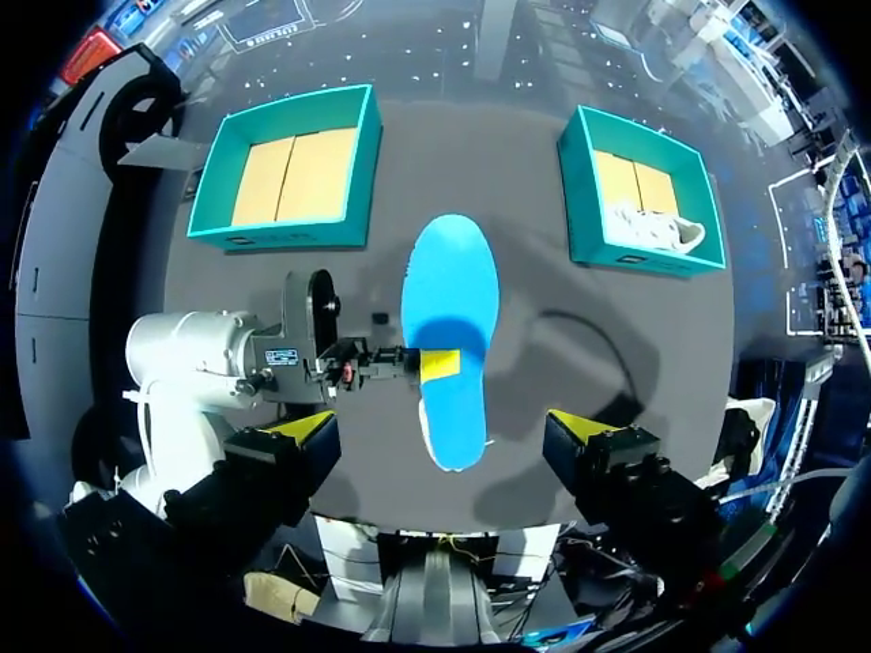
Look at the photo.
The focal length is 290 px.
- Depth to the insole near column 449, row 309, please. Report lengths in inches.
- Depth: 10.0 in.
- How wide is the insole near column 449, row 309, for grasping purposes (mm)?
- Somewhere near 77 mm.
